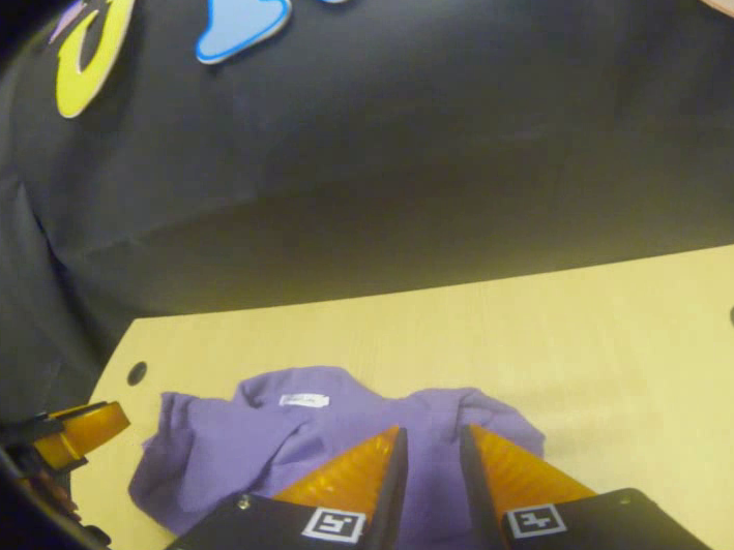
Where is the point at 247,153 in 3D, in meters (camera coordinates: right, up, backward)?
(-0.130, 0.142, -0.314)

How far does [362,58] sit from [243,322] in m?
0.42

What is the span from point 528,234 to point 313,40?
0.31 m

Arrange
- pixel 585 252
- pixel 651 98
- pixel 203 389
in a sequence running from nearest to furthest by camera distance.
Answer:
1. pixel 651 98
2. pixel 585 252
3. pixel 203 389

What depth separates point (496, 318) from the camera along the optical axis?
33.7cm

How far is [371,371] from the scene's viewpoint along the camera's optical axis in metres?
0.34

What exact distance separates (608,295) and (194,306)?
626 mm

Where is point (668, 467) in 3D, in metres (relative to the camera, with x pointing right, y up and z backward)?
(0.223, -0.177, -0.134)

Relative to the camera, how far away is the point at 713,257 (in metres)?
0.26

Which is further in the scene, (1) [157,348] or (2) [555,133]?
(1) [157,348]

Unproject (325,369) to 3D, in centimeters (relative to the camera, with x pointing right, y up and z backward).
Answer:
(-4.5, -10.8, -32.5)

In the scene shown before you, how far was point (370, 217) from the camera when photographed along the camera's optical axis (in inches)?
13.60

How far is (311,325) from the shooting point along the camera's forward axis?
42.7cm

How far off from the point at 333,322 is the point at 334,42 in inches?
13.86

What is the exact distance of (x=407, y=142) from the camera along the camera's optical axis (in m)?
0.28

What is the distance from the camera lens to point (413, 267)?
38.5 centimetres

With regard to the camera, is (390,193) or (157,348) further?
(157,348)

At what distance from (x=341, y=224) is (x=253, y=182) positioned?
11.3 cm

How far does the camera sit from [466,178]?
293 millimetres

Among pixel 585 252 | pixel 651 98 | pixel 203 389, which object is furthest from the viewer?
pixel 203 389

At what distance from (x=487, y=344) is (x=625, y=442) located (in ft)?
0.58

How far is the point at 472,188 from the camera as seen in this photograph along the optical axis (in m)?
0.30

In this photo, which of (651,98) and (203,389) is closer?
(651,98)
